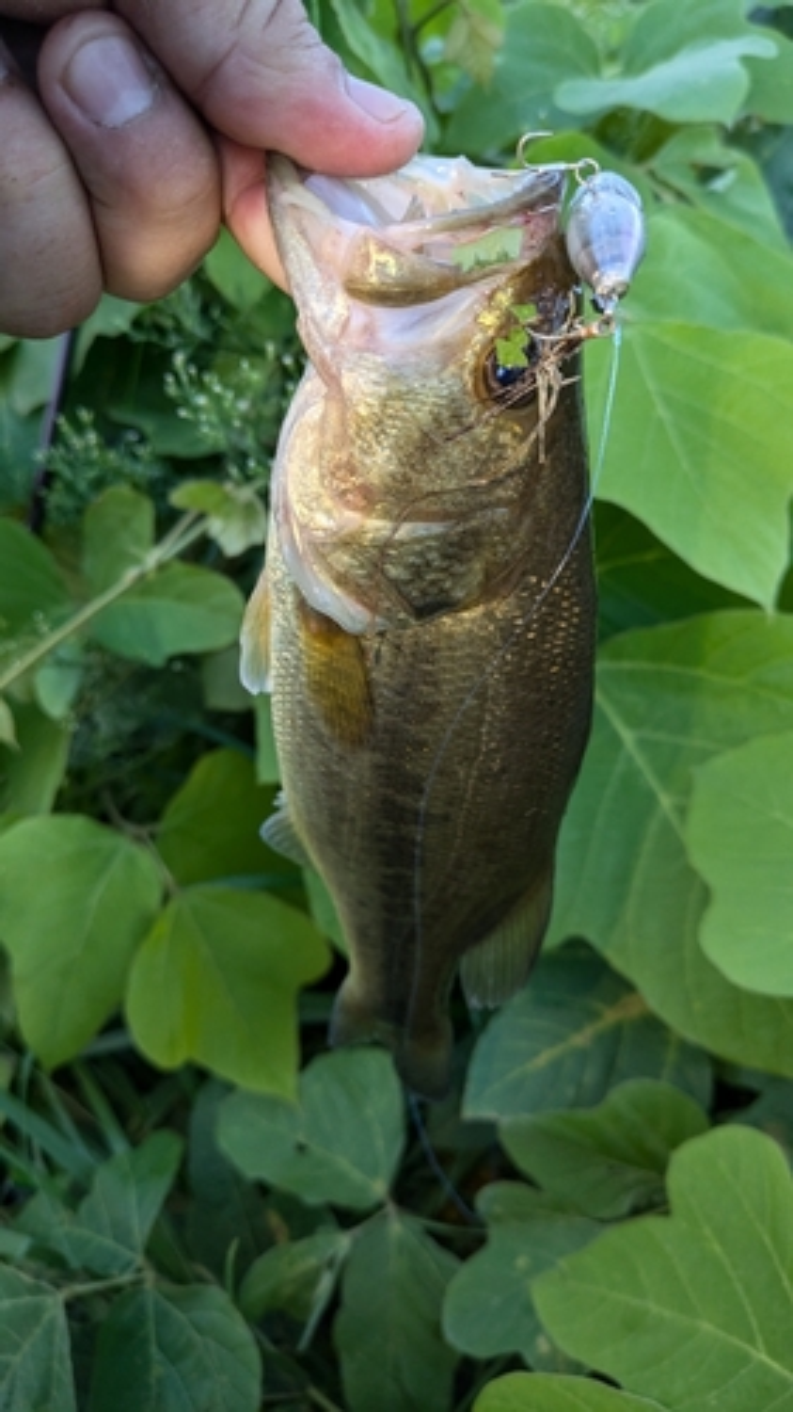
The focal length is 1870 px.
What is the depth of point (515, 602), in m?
0.491
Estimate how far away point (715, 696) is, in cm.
65.1
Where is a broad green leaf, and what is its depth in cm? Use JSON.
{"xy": [574, 1043], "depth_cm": 73.5}
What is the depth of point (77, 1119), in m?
0.818
